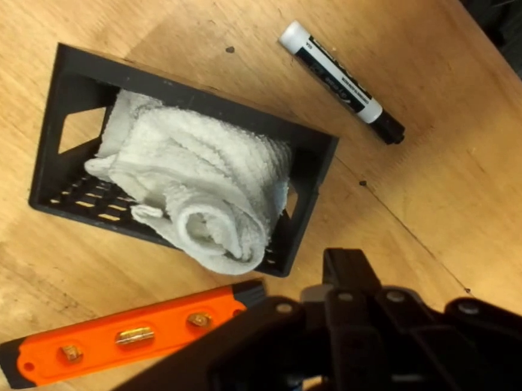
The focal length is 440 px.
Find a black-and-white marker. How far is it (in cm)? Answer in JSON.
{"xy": [335, 81], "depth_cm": 31.7}
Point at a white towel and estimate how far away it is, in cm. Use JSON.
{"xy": [204, 161], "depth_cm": 21.0}
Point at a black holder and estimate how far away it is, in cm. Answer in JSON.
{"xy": [216, 108], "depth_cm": 20.3}
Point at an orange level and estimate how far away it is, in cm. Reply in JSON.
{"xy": [120, 338], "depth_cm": 36.8}
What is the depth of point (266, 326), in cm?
11.1
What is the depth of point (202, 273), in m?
0.37
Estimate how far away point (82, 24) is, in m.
0.31
